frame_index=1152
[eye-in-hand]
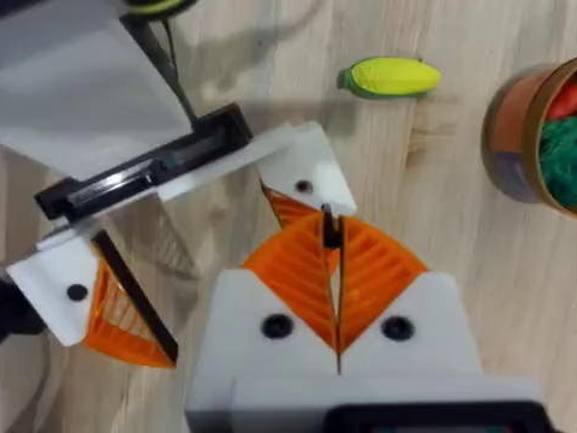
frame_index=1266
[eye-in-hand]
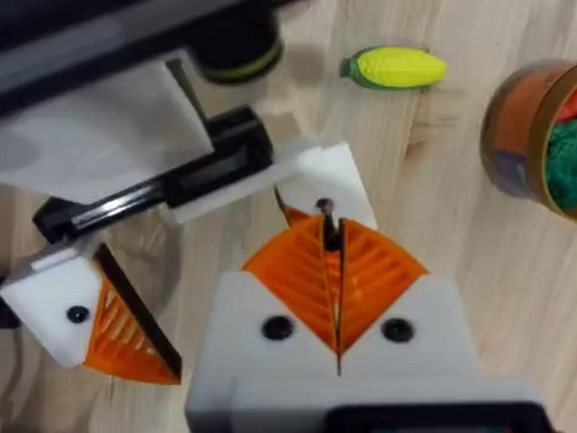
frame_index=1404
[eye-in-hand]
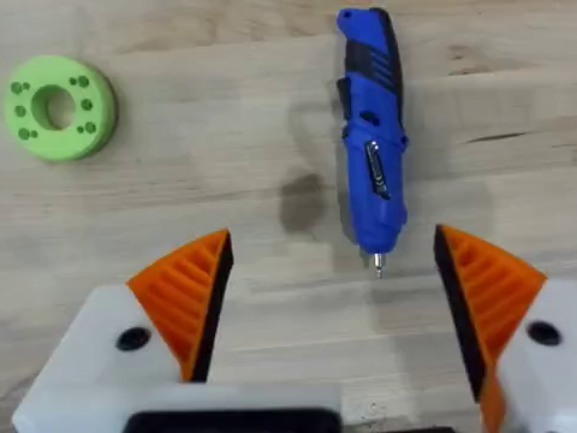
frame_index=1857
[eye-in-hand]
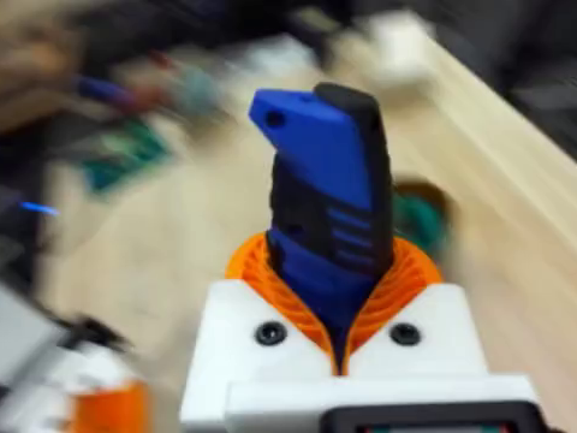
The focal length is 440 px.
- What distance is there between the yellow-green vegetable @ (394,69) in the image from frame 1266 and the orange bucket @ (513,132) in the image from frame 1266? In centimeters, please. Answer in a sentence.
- The yellow-green vegetable @ (394,69) in the image from frame 1266 and the orange bucket @ (513,132) in the image from frame 1266 are 11.7 cm apart.
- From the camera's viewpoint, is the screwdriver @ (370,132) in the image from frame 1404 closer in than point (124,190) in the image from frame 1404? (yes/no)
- Yes.
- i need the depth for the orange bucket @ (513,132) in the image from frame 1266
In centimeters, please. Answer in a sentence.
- Along the camera's viewing axis, the orange bucket @ (513,132) in the image from frame 1266 is 36.0 cm out.
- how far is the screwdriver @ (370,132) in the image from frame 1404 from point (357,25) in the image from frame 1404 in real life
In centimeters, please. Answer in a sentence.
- The distance of point (357,25) in the image from frame 1404 from the screwdriver @ (370,132) in the image from frame 1404 is about 8.6 cm.
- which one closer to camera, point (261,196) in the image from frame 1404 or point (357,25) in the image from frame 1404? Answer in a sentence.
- Of point (261,196) in the image from frame 1404 and point (357,25) in the image from frame 1404, the one in front from the camera's view is point (357,25) in the image from frame 1404.
